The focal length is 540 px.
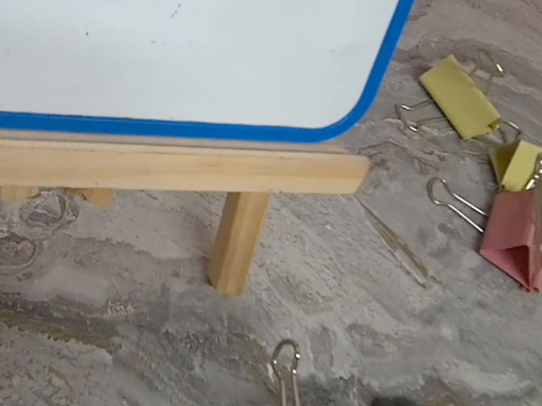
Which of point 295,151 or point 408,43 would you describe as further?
point 408,43

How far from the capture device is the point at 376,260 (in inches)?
12.57

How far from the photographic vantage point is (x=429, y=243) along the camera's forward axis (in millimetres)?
342

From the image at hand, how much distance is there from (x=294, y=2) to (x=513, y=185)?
0.25 m

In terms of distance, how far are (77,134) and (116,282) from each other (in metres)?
0.09

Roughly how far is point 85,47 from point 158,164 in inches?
1.73

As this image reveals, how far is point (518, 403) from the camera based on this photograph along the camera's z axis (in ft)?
1.04

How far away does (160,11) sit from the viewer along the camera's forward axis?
160 millimetres

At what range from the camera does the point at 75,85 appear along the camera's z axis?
162mm

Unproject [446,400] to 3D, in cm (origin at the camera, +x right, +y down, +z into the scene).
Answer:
(7.3, 8.2, 29.8)

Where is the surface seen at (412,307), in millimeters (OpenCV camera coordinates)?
(65, 46, 315)

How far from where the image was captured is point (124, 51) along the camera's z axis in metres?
0.16

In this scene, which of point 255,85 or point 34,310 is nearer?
point 255,85

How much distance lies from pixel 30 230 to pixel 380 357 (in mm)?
173

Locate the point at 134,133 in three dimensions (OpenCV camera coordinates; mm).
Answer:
(-46, -22, 180)

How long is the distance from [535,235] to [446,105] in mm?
90

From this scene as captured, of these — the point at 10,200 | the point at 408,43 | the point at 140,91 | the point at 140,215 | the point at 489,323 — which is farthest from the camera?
the point at 408,43

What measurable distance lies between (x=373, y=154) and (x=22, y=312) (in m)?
0.23

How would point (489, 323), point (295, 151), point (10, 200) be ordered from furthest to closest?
point (489, 323) → point (10, 200) → point (295, 151)

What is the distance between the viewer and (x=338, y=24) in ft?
0.62

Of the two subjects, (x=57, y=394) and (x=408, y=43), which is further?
(x=408, y=43)

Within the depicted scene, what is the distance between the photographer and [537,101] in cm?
46.7

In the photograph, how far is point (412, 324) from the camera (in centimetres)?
30.9
